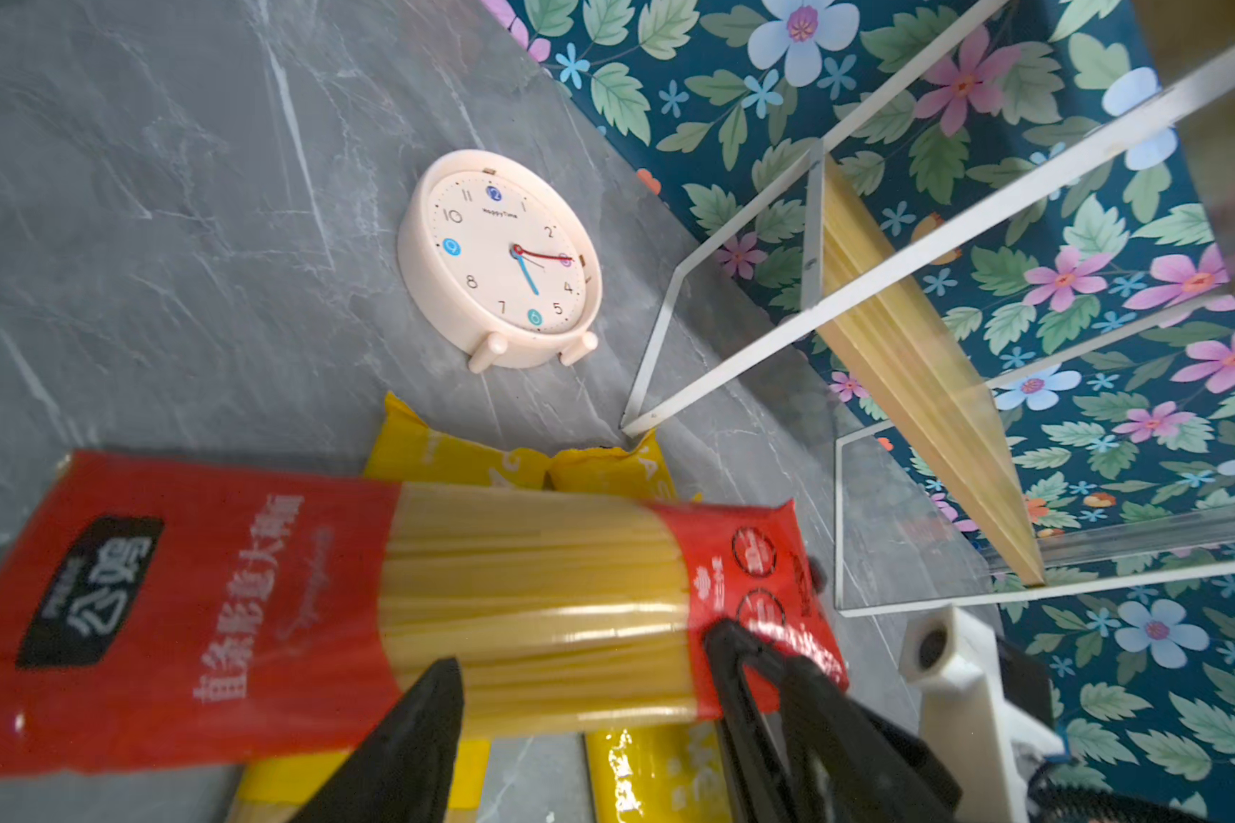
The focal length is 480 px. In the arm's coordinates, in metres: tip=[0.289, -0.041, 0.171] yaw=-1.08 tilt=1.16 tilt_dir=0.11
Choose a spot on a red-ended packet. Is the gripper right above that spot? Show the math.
Red-ended packet: pixel (176, 613)
Spot straight below the gripper: (367, 712)
Error right in the picture: about -0.071 m
Error up in the picture: about 0.021 m
Picture right, in the arm's axes = (cos(yaw), sin(yaw)) = (cos(-1.08), sin(-1.08)) = (0.471, -0.882)
Picture up, in the arm's axes = (-sin(yaw), cos(yaw)) = (0.882, 0.471)
Move = error right * picture right + error up * picture up = -0.071 * (0.471, -0.882) + 0.021 * (0.882, 0.471) = (-0.015, 0.073) m
Goal = tip + move = (0.289, -0.041) + (-0.015, 0.073) = (0.274, 0.032) m
Distance to move = sqrt((-0.015)^2 + 0.073^2) = 0.075 m
Lined up (within 0.02 m)? 0.075 >= 0.02, so no
